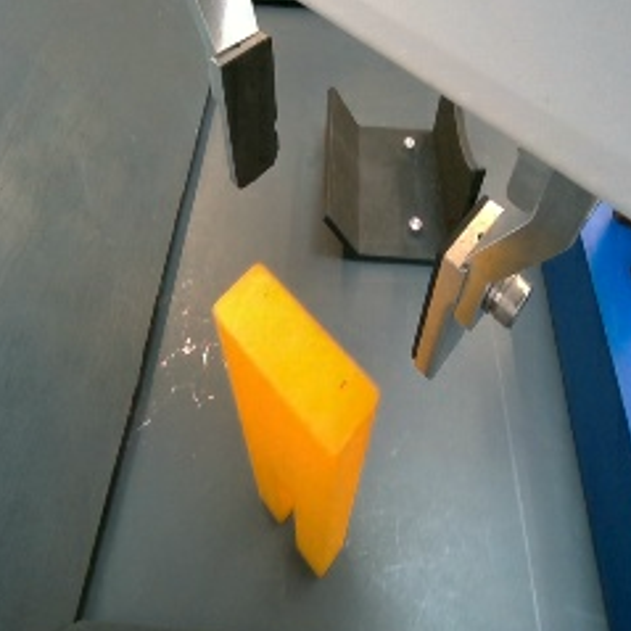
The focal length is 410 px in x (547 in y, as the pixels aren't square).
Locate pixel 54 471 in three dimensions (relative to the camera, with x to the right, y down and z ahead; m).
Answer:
(-0.144, 0.065, 0.224)

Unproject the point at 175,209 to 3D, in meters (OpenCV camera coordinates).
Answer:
(-0.114, -0.064, 0.334)

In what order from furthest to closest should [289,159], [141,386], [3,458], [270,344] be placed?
[289,159] > [141,386] > [3,458] > [270,344]

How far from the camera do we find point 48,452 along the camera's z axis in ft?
0.736

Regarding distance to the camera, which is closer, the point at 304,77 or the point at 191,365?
the point at 191,365

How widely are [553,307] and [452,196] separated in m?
0.097

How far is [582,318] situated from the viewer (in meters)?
0.270

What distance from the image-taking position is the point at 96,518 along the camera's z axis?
0.233 meters

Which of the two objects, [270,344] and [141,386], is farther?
[141,386]

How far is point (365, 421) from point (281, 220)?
0.820 ft

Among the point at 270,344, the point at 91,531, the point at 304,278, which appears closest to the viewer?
the point at 270,344

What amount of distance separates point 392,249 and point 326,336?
0.709ft

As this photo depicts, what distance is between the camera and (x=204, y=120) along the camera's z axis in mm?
403

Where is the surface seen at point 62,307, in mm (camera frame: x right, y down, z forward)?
(-155, -4, 250)

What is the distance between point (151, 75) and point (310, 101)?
5.89 inches

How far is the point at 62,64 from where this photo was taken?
0.295 meters

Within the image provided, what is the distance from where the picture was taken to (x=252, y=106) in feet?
0.495

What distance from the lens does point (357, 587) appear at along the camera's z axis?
230 millimetres

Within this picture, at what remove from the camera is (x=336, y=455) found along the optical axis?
10.8cm

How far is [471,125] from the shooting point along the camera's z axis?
15.89 inches

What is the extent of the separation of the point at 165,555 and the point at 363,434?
172 mm

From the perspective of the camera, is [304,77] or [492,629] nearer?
[492,629]

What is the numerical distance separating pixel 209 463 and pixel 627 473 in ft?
0.779
